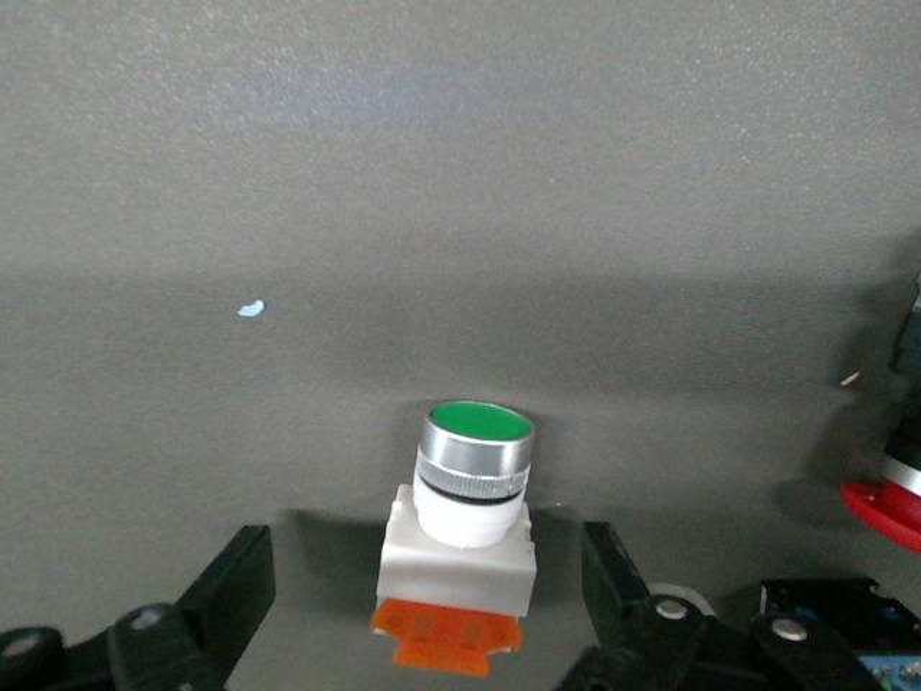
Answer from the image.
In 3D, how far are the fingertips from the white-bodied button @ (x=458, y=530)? 4.2 centimeters
